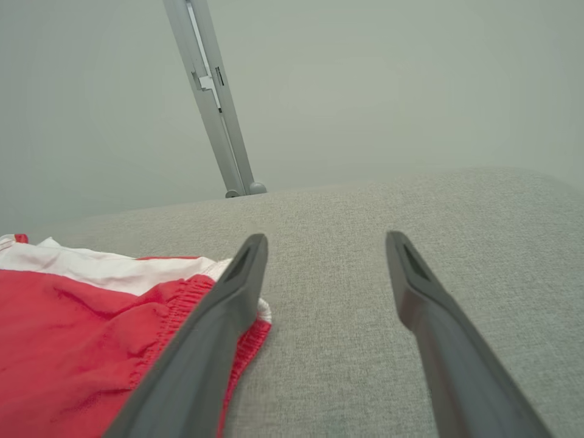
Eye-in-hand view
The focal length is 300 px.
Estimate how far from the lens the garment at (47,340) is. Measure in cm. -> approx. 22.3 centimetres
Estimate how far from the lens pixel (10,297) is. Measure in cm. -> approx. 26.7 centimetres
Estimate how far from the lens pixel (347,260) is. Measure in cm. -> approx. 25.1 centimetres
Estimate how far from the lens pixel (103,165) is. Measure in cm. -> approx. 72.8 centimetres
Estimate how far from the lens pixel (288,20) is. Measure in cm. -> approx. 56.2 centimetres
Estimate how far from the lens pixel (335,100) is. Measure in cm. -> approx. 63.3 centimetres
